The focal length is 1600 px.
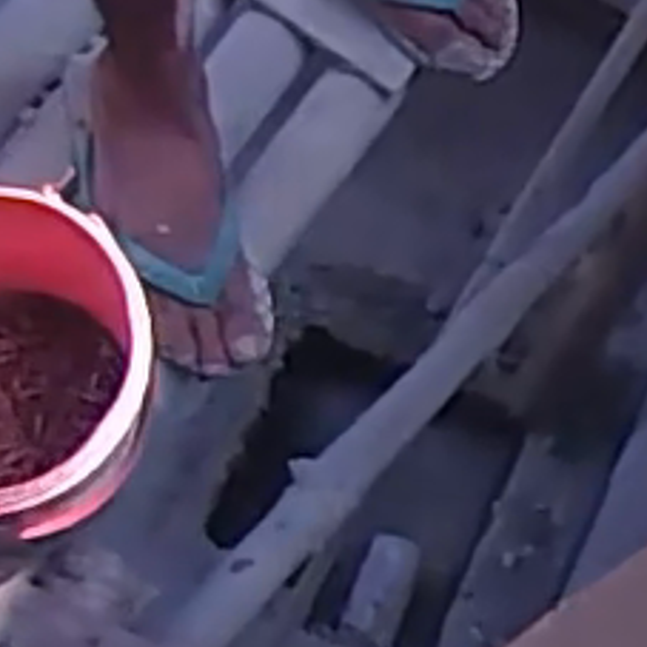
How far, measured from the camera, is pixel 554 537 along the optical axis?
2265 millimetres

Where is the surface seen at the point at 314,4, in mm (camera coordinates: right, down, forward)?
(-7, -223, 1141)

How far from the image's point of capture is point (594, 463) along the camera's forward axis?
7.528 ft

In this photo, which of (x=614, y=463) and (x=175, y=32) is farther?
(x=614, y=463)

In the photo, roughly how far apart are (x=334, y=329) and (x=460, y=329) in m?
0.815

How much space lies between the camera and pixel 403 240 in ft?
8.047

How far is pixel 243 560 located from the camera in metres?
1.187

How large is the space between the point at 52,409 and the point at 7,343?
0.052m

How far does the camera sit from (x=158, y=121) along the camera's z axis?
1.010m

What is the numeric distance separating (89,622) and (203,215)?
0.887 feet

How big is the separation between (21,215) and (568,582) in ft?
4.622

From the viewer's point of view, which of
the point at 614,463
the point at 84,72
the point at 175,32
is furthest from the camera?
the point at 614,463

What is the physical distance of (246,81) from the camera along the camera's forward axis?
1.133 metres

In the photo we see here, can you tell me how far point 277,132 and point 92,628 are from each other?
1.239 feet

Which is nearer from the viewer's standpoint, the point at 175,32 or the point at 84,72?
the point at 175,32

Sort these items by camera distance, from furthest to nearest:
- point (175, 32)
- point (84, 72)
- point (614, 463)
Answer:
point (614, 463) → point (84, 72) → point (175, 32)

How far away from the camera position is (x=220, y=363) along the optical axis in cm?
104.8

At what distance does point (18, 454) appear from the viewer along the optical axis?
0.988 meters

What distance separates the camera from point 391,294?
7.982 ft

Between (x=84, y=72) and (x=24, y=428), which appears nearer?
(x=24, y=428)

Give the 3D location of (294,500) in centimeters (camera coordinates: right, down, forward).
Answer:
(-2.3, 14.0, 126.7)

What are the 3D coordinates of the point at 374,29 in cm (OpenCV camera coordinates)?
(3.5, -20.4, 113.5)

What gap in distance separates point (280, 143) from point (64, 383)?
24.6cm
